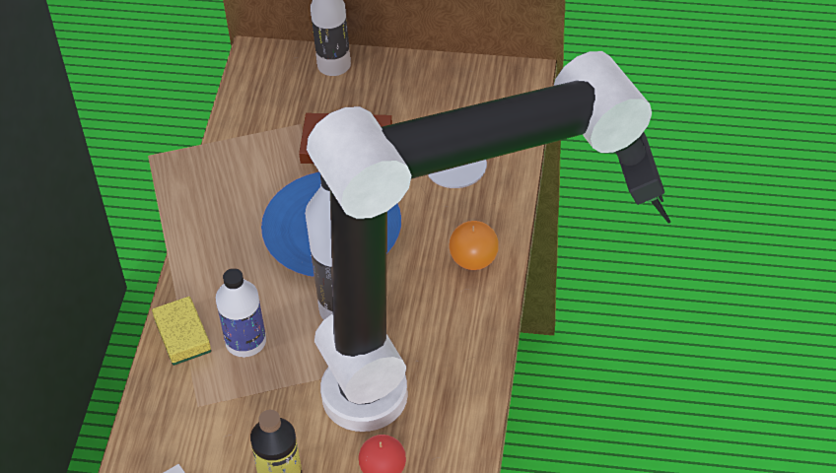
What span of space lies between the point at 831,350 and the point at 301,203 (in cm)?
135.7

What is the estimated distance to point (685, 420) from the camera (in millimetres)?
3541

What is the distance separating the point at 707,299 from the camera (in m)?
3.738

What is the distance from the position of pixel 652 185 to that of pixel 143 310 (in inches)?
63.65

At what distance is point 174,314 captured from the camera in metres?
2.691

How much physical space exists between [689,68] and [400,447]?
77.48 inches

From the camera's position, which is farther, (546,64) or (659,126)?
(659,126)

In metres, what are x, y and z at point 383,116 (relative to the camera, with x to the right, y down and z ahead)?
(-0.060, -0.206, 2.951)

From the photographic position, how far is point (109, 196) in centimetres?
400.3

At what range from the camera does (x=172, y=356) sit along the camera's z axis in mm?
2646

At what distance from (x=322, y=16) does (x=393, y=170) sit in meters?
0.834

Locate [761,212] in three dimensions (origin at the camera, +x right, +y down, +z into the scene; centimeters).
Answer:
(77.8, -5.5, 388.8)

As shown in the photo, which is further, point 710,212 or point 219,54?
point 219,54

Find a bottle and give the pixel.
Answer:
(241, 314)

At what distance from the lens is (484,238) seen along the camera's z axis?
8.905 ft

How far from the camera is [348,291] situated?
2364 mm

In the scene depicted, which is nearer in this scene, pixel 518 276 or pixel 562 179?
pixel 518 276

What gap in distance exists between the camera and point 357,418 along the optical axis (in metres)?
2.547
